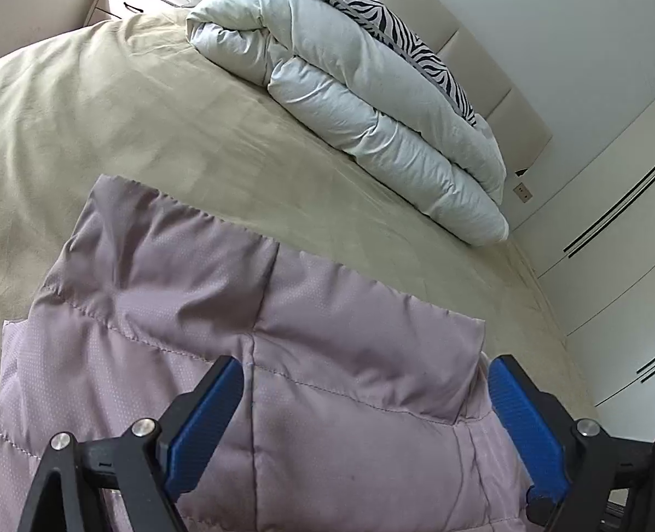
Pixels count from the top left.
Pixel (351, 13) or pixel (580, 352), farther from camera?
A: pixel (351, 13)
B: pixel (580, 352)
B

Who's closer to the camera, pixel (215, 376) or pixel (574, 173)?
A: pixel (574, 173)
B: pixel (215, 376)
B

What's the distance to pixel (577, 262) from the camera position?
A: 115 cm
B: 165 cm
C: 237 cm
D: 340 cm
B

Farther one, pixel (326, 195) or pixel (554, 241)?
A: pixel (554, 241)
B: pixel (326, 195)
A

For the log: distance between pixel (580, 352) and pixel (326, 195)?
A: 179 cm
B: 38 cm
C: 386 cm
D: 83 cm
A

How far off is pixel (554, 241) from pixel (577, 262)?
A: 25 cm
B: 16 cm
C: 6 cm
D: 10 cm
A

